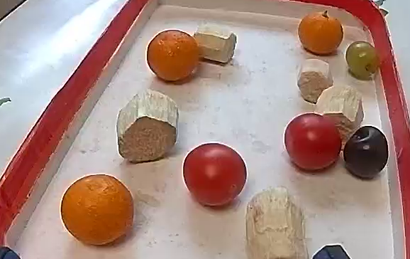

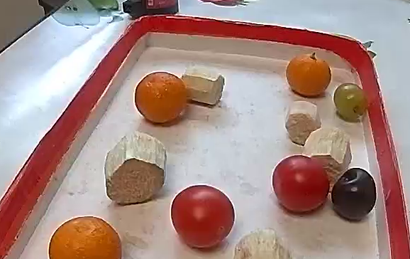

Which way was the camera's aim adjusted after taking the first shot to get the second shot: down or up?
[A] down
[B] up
[B] up
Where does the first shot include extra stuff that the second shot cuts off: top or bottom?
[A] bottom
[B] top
[A] bottom
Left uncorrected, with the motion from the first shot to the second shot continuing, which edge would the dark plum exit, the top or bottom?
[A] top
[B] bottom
[B] bottom
